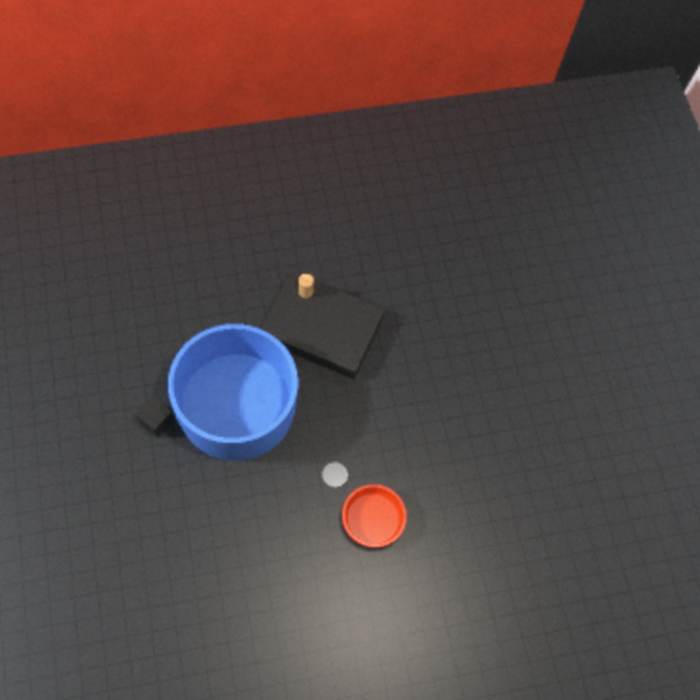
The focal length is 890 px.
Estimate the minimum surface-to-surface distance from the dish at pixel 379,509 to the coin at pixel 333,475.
0.7 inches.
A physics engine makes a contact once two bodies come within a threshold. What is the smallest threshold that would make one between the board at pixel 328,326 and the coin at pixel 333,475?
3.5 inches.
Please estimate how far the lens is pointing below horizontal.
64°.
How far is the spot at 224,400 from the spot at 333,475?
5.1 inches.
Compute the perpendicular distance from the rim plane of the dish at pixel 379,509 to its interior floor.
0.5 inches.
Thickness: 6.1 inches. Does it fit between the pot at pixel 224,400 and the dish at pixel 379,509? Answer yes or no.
No.
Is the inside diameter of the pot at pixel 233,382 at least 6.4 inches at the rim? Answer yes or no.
No.
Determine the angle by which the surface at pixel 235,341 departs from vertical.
2°.
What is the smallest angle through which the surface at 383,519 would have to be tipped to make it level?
0°.
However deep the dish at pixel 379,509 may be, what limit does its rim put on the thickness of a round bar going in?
2.1 inches.
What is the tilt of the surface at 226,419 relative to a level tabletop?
0°.
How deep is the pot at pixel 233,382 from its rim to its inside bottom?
2.0 inches.
